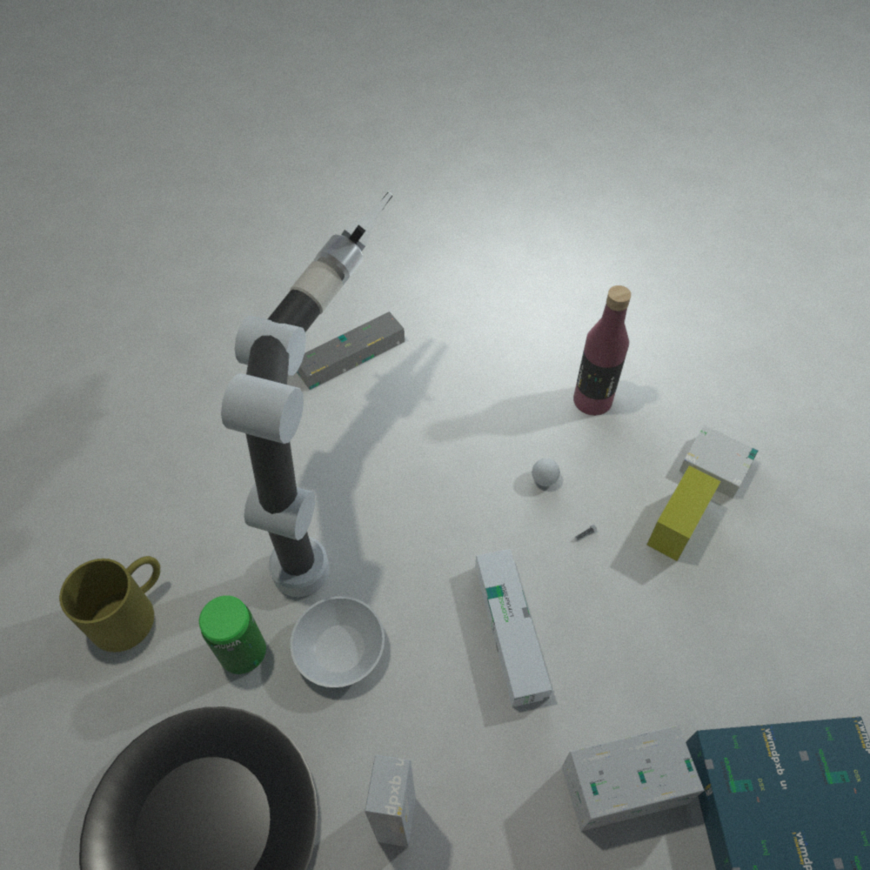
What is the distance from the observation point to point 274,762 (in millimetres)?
951

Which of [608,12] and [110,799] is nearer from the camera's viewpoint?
[110,799]

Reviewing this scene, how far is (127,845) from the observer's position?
908 mm

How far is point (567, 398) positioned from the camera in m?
1.259

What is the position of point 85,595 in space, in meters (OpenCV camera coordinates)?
(-0.441, 0.203, 1.035)

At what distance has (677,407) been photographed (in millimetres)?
1248

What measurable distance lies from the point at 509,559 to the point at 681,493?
0.805ft

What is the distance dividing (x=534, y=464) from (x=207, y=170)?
89.9 cm

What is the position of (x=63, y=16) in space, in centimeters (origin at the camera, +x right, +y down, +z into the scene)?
(-85.5, -96.3, 188.8)

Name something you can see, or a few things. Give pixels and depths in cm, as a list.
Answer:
- bowl (337, 641): 104.0 cm
- box (631, 777): 87.8 cm

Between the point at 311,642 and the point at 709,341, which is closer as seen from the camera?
the point at 311,642

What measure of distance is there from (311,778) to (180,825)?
6.00 inches

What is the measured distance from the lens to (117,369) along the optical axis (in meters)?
1.298

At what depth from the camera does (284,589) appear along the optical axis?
3.482ft

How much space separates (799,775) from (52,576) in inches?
37.42

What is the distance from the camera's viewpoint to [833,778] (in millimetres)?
894

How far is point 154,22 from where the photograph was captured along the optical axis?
187.2 centimetres

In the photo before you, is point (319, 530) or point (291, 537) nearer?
point (291, 537)
